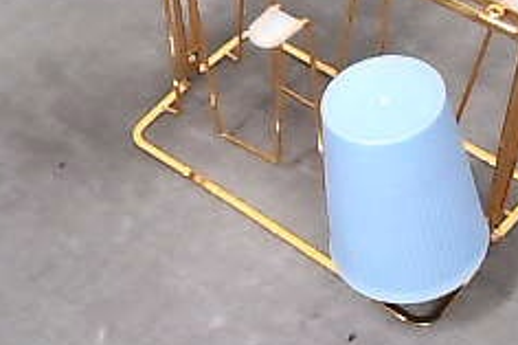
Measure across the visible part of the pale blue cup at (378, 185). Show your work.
Physical size ~ 6.6 cm
Edges: (327, 201), (466, 160)
Size in the image = sqrt((466 - 327)**2 + (201 - 160)**2) = 145 px
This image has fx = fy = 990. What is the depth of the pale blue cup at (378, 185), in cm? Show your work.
Depth = focal length * physical size / size in the image = 990 * 6.6 / 145 = 45.1 cm
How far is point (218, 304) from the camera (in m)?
0.55
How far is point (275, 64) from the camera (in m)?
0.65
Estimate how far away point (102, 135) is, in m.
0.63
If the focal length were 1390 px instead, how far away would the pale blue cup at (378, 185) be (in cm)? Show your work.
Depth = focal length * physical size / size in the image = 1390 * 6.6 / 145 = 63.3 cm
